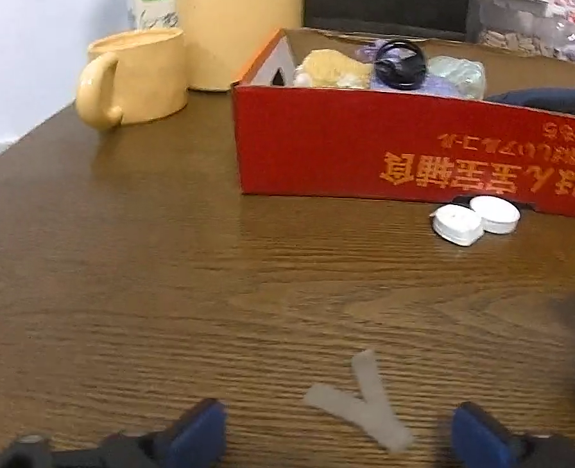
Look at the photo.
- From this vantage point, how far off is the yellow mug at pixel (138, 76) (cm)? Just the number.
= 40.7
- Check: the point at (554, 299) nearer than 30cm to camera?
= Yes
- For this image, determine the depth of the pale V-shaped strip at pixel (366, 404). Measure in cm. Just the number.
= 16.3
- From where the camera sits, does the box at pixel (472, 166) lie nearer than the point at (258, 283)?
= No
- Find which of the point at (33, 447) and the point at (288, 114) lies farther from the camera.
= point at (288, 114)
